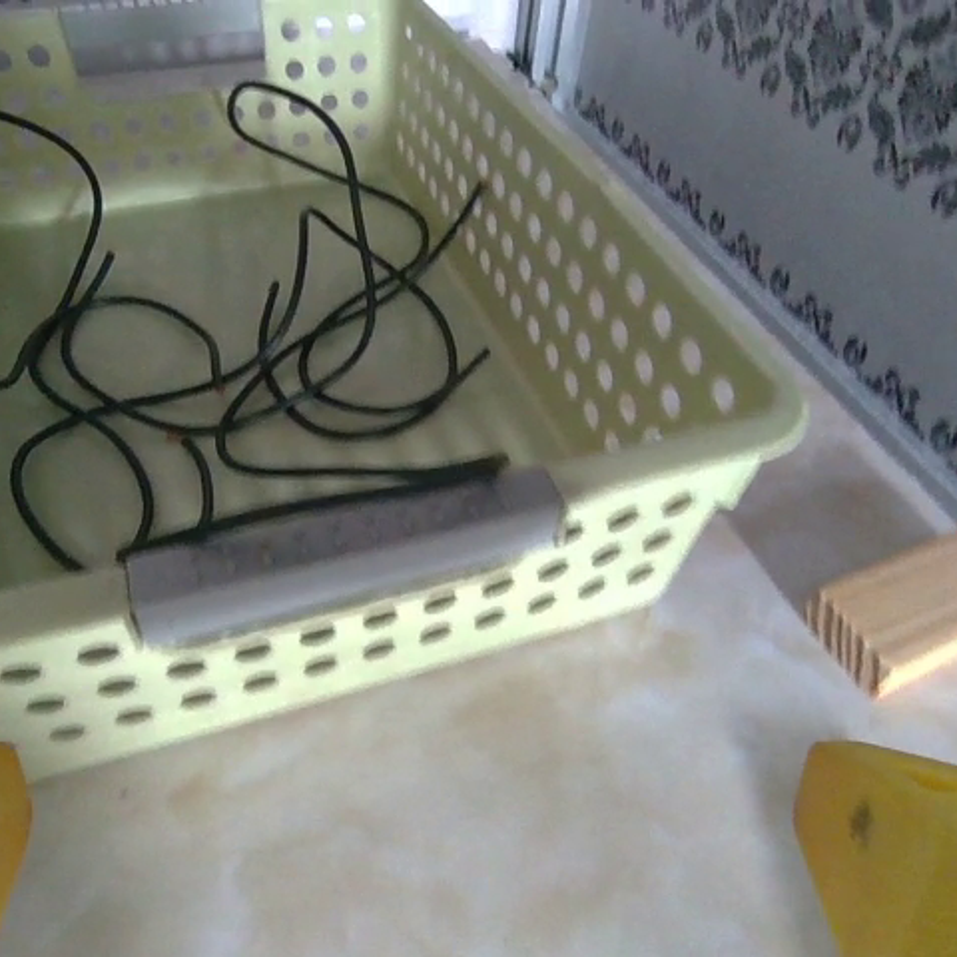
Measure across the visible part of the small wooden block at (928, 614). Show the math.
Actual size ≈ 3.3 cm
Endpoints: (898, 554), (952, 663)
Size in the image = sqrt((952 - 898)^2 + (663 - 554)^2) = 122 px
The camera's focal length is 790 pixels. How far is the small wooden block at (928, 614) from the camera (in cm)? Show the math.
Distance = focal length * actual size / size in the image = 790 * 3.3 / 122 = 21.4 cm
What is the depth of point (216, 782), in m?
0.194
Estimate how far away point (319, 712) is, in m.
0.206
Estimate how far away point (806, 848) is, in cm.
9.4
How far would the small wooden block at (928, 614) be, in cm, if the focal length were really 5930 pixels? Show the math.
Distance = focal length * actual size / size in the image = 5930 * 3.3 / 122 = 160.4 cm
